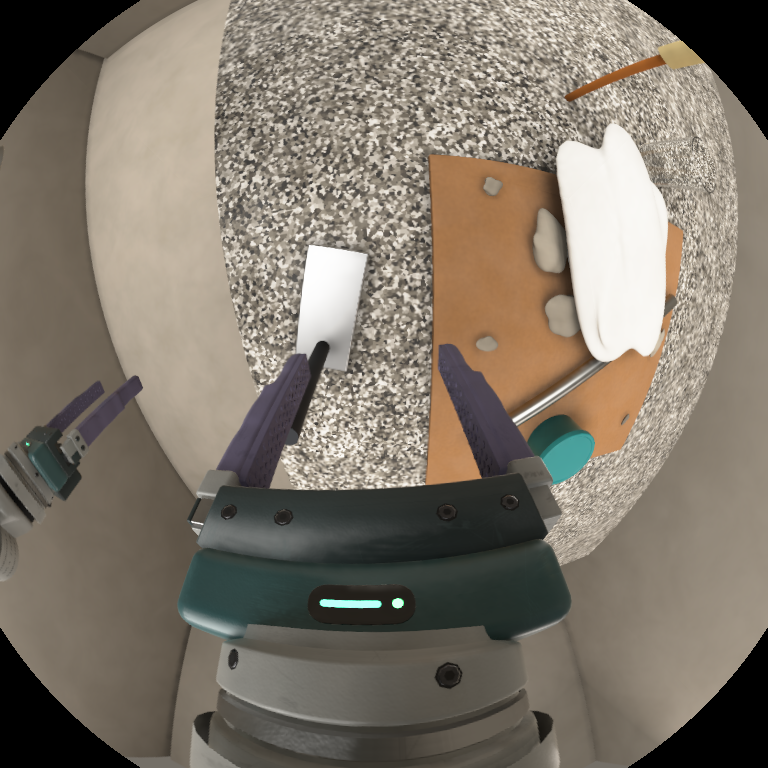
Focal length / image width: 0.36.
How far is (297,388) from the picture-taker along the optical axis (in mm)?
140

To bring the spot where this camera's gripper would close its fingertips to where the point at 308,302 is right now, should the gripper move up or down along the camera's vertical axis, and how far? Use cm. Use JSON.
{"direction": "up", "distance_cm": 6.7}

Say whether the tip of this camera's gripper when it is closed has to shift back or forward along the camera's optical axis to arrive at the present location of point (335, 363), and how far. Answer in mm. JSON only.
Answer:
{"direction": "forward", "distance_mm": 127}

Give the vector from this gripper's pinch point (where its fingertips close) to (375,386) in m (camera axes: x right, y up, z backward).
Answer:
(-0.003, -0.017, -0.158)

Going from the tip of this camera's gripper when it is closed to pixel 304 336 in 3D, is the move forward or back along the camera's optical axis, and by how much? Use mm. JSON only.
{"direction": "forward", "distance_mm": 110}

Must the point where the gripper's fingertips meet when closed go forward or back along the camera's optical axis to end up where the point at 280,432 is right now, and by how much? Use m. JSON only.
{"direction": "back", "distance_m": 0.054}

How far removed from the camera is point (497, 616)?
3.2cm

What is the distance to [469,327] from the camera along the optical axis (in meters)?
0.281

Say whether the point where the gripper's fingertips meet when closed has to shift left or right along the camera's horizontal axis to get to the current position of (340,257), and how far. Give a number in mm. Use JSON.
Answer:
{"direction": "left", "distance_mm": 34}

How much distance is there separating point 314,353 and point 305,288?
66mm

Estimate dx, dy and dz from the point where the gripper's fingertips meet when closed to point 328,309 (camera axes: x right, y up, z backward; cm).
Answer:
(-4.9, 6.0, -9.6)

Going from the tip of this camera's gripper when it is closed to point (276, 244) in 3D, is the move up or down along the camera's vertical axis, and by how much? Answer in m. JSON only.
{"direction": "up", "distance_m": 0.127}

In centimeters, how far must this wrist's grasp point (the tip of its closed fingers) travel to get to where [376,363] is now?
14.3

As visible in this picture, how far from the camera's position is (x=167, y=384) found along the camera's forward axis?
1.210 meters

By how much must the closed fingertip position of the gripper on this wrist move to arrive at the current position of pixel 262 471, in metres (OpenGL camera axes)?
(-0.037, -0.046, 0.078)

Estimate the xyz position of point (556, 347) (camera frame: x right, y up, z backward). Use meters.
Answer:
(0.216, 0.046, -0.294)

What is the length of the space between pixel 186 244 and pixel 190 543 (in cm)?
208.7

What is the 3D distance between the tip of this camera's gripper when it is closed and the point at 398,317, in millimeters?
131

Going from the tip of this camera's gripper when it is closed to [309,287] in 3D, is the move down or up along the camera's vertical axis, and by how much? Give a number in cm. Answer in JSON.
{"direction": "up", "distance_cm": 8.0}
